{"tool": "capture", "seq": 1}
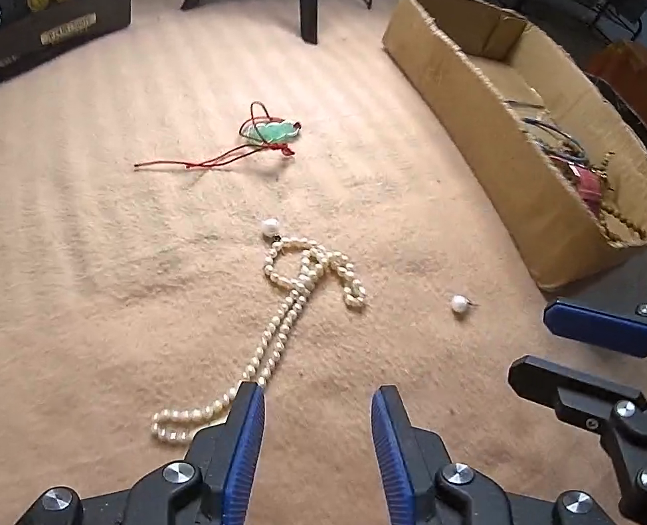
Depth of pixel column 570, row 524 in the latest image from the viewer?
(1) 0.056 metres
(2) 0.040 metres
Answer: 1
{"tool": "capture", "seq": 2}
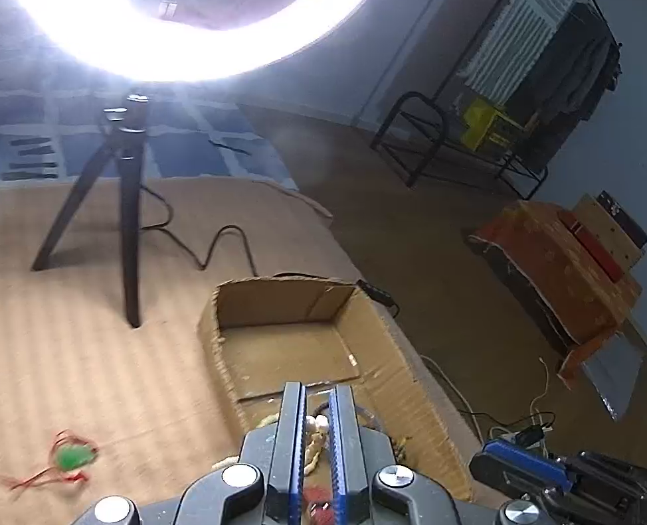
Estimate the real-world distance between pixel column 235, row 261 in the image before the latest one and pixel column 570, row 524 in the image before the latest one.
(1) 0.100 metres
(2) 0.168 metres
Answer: 2
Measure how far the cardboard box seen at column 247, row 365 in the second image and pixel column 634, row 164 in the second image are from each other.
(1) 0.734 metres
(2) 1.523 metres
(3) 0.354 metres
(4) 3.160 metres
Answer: 4
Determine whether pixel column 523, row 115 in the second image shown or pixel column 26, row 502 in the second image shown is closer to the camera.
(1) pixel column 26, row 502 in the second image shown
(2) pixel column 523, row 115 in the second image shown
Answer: 1
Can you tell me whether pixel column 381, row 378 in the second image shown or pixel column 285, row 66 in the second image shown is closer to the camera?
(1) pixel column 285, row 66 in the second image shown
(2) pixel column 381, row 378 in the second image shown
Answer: 2
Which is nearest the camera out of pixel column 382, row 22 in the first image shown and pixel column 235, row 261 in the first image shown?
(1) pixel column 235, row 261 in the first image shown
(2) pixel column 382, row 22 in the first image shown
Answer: 1
